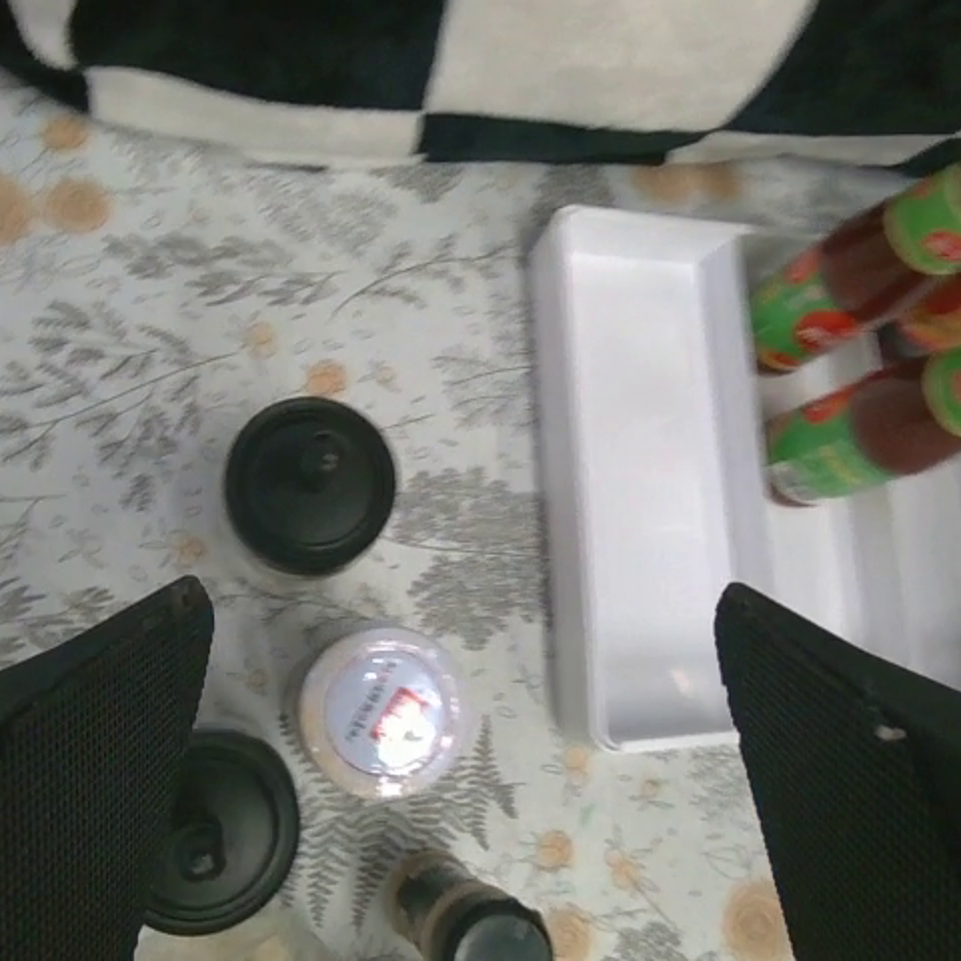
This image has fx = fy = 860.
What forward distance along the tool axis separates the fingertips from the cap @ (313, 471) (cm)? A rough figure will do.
11 centimeters
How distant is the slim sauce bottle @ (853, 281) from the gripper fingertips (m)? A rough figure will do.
0.33 meters
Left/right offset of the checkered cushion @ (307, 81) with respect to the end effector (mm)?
Left: 72 millimeters
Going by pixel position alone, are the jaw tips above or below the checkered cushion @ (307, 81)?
Below
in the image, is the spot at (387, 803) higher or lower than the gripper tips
Lower
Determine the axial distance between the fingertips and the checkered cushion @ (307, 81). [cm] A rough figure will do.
29 centimeters
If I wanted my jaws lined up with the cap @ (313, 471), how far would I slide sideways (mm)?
Left: 53 millimeters
